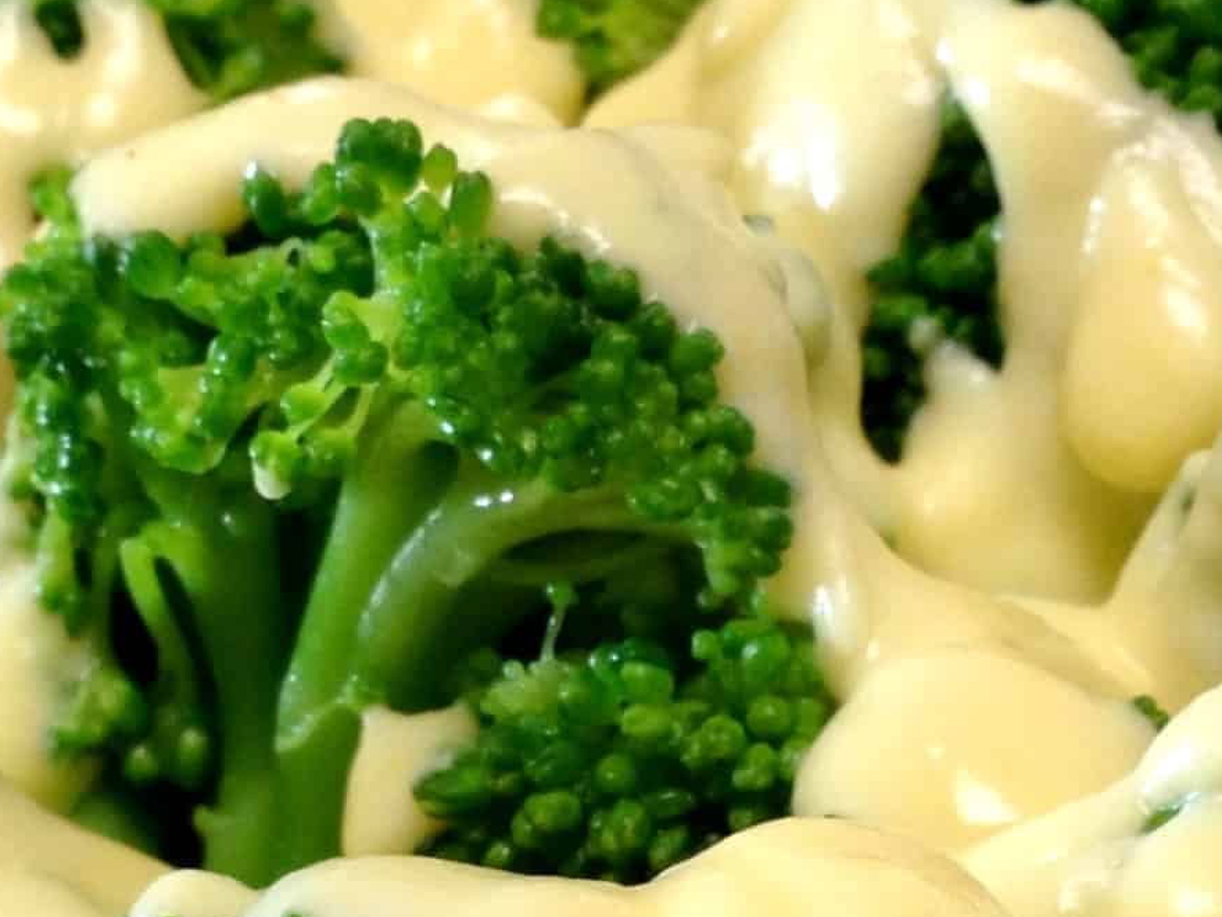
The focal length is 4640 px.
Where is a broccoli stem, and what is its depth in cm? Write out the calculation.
Position in the image: (394, 623)
Edges: (226, 870), (490, 477)
Size in the image = √((490 − 226)² + (870 − 477)²) = 473 px
Physical size ≈ 2.6 cm
Distance from the camera = focal length × physical size / size in the image = 4640 × 2.6 / 473 = 25.5 cm
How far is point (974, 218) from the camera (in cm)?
27.6
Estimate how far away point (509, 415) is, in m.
0.25
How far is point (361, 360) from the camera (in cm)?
24.7
